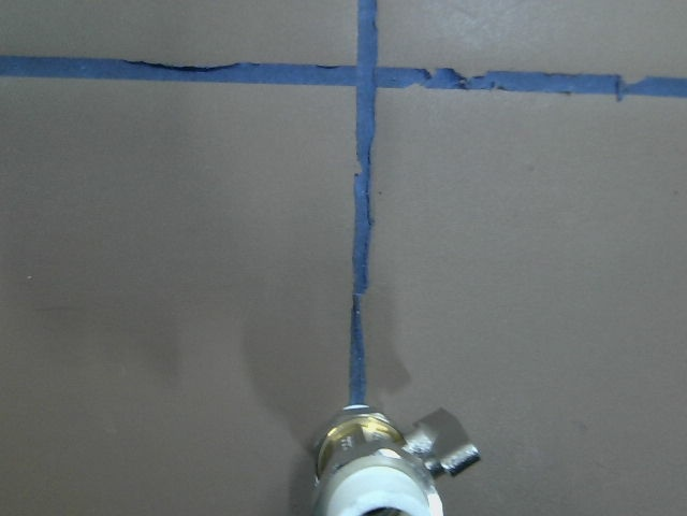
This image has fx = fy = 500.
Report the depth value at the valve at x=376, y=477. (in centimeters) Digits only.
15.2
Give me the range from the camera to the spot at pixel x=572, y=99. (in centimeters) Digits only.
24.5
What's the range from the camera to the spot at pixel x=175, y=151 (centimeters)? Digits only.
23.8
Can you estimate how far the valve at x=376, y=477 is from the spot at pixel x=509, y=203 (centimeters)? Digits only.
14.8
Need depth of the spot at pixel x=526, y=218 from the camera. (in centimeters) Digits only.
24.2
